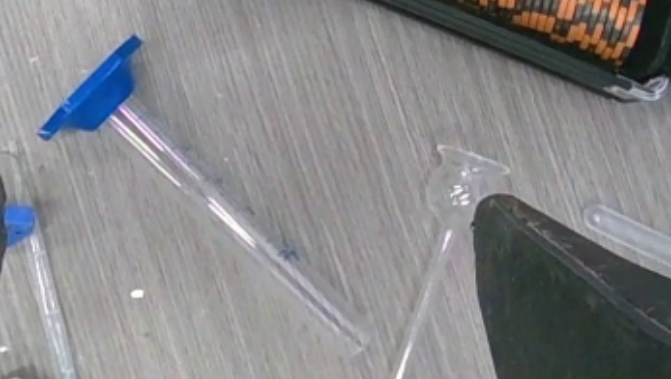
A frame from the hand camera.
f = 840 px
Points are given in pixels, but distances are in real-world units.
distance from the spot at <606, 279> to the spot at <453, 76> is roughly 31.3 centimetres
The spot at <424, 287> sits 40.5 centimetres from the camera.
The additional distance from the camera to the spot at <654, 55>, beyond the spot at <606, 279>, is 28.8 centimetres.
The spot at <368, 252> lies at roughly 39.9 centimetres from the camera.
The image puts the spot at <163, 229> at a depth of 37.6 centimetres.
